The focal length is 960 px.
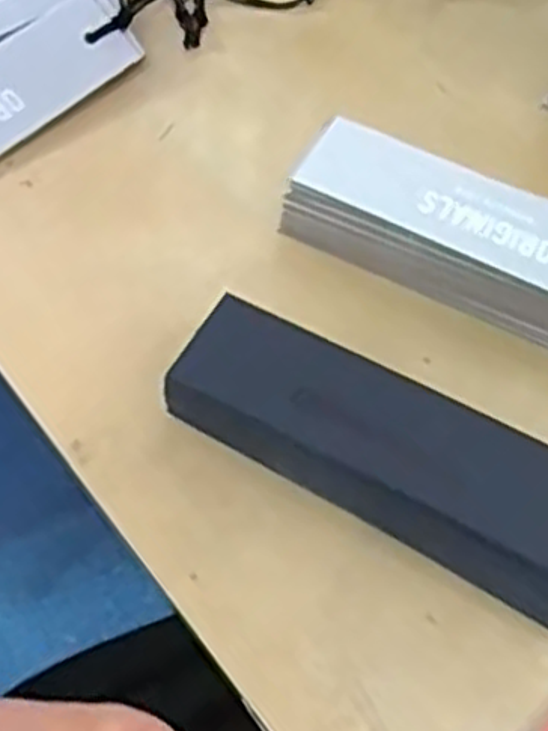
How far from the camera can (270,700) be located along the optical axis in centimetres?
25.9

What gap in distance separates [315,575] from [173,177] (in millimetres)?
149

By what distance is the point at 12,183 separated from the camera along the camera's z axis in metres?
0.337

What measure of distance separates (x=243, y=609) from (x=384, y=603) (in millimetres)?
39

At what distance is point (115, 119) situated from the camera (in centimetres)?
34.9

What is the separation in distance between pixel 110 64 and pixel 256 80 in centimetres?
5.4

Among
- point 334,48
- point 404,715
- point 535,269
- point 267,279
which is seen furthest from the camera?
point 334,48

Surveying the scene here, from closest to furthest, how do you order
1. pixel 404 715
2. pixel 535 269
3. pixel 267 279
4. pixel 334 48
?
pixel 404 715 < pixel 535 269 < pixel 267 279 < pixel 334 48

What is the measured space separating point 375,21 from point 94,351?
177 mm

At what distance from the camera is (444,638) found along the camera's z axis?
262 mm

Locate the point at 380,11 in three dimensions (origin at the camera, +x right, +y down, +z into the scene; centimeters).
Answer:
(4.3, -14.3, 37.6)

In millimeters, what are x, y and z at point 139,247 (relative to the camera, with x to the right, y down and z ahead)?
(-45, -40, 327)

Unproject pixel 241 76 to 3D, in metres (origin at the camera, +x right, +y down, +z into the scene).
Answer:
(-0.012, -0.110, 0.359)

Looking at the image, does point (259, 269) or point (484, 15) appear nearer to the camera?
point (259, 269)

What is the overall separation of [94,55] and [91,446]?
14.8 centimetres

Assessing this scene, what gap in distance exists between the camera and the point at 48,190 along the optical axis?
33.8 centimetres

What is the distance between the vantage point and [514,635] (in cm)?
26.1

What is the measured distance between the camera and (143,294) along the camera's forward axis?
0.319 m

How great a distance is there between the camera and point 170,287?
0.320 meters

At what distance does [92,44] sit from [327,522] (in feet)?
0.634

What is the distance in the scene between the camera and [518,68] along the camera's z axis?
36.8 cm

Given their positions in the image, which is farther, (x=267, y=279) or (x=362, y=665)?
(x=267, y=279)

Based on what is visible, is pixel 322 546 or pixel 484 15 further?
pixel 484 15
